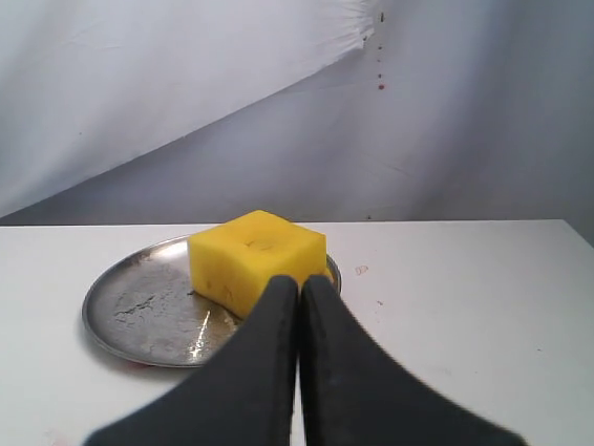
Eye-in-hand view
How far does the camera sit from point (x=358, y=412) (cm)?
about 6.6 cm
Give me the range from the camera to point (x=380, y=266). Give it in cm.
about 60.6 cm
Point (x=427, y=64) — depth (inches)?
about 34.6 in
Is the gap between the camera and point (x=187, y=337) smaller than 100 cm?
yes
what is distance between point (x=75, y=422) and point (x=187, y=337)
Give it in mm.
about 119 mm
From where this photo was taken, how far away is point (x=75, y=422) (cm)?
about 40.3 cm
